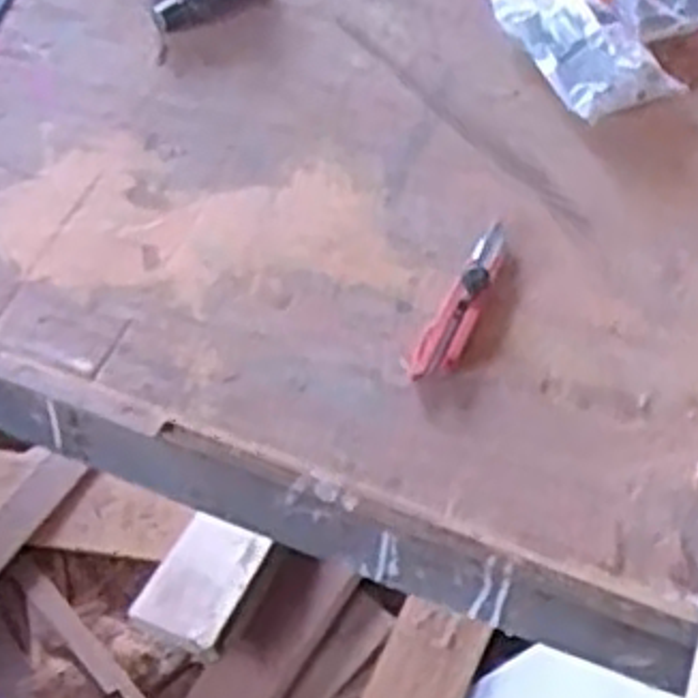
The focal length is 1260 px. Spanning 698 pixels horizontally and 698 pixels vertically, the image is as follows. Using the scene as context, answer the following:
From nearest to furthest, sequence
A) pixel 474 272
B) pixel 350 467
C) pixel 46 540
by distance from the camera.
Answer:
1. pixel 350 467
2. pixel 474 272
3. pixel 46 540

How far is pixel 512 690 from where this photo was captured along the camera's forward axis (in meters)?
1.542

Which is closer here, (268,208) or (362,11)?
(268,208)

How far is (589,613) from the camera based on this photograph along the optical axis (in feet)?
2.964

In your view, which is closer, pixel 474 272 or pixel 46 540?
pixel 474 272

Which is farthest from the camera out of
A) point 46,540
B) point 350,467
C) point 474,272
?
point 46,540

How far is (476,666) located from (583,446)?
717 millimetres

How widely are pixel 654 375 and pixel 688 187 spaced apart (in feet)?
0.824

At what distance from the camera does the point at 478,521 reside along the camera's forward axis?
89.0cm

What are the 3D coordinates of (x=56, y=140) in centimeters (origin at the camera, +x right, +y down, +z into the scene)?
(-25.4, -18.1, 108.4)

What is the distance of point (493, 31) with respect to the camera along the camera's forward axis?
119.5 cm

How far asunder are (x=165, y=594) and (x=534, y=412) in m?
0.817

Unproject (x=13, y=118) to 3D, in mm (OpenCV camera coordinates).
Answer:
(-298, -204, 1108)

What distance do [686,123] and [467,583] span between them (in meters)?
0.503

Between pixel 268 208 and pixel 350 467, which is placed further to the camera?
pixel 268 208

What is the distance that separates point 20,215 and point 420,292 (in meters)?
0.340

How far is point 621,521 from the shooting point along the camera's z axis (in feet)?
2.903

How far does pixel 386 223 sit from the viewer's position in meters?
1.040

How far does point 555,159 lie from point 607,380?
27.9cm

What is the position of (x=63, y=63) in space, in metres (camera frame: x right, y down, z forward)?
(-0.264, -0.264, 1.155)

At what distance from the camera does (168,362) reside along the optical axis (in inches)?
37.44

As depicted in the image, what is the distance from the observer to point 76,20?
3.903ft

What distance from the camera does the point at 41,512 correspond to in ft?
5.621
